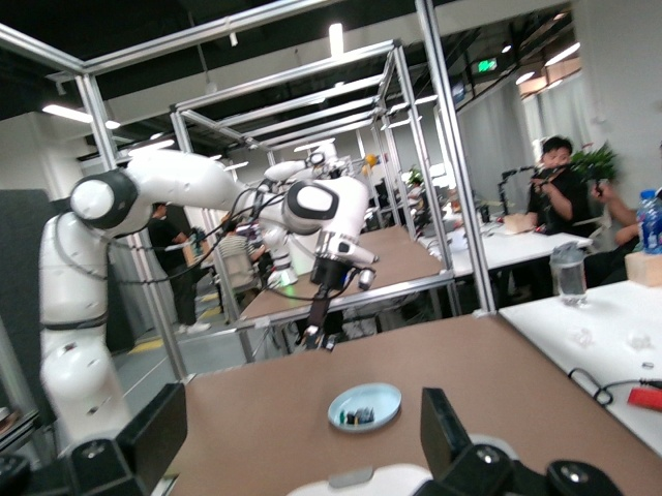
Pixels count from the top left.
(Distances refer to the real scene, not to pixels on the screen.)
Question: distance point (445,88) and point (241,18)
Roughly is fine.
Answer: 0.7 meters

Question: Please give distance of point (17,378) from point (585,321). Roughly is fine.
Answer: 2.1 meters

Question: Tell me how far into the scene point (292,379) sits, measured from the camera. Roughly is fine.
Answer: 1.3 meters

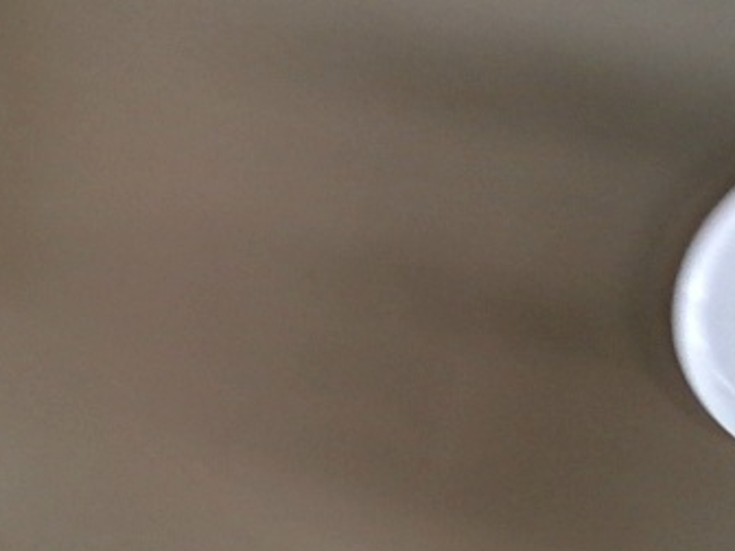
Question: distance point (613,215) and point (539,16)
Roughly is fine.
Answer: 0.1 meters

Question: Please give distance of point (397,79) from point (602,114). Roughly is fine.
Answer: 0.1 meters

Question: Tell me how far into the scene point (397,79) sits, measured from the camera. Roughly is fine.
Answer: 0.4 meters

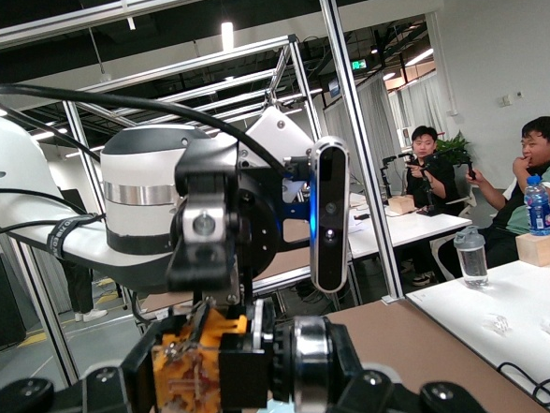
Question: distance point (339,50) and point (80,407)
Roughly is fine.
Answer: 1.2 meters

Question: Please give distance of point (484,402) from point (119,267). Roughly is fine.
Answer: 0.8 meters

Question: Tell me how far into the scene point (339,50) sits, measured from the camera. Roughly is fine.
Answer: 1.2 meters

